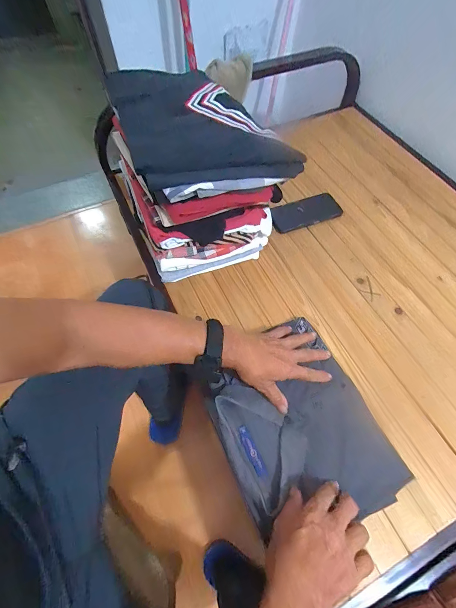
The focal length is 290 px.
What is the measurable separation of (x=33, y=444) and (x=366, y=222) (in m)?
0.742

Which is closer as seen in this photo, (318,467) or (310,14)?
(318,467)

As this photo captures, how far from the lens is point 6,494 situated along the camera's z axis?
35.2cm

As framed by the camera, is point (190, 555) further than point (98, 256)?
No

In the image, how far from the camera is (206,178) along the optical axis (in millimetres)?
428

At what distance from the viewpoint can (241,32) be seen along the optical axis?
1025 mm

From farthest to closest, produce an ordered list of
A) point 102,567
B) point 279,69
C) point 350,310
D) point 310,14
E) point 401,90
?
point 401,90 → point 310,14 → point 279,69 → point 350,310 → point 102,567

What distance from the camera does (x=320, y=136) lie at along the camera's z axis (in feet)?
2.602

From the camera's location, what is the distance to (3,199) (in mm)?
1302

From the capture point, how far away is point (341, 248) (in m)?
0.622

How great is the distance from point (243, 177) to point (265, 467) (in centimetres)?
43.8

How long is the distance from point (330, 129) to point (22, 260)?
3.760 feet

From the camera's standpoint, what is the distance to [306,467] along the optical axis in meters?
0.425

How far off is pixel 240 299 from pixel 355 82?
0.843m

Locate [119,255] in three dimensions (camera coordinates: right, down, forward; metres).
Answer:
(-0.411, -0.184, 1.087)

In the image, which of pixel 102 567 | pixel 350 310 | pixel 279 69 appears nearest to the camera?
pixel 102 567

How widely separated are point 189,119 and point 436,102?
157.5 centimetres

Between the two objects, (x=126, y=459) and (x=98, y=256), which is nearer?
(x=126, y=459)

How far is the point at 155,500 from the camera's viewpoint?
73.2cm

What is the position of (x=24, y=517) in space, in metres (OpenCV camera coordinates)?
(-0.241, 0.253, 0.342)

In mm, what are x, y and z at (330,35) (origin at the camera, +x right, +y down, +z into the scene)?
(415, -1088, 1165)

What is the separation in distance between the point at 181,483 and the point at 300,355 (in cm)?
53.3

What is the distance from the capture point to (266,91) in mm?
1185
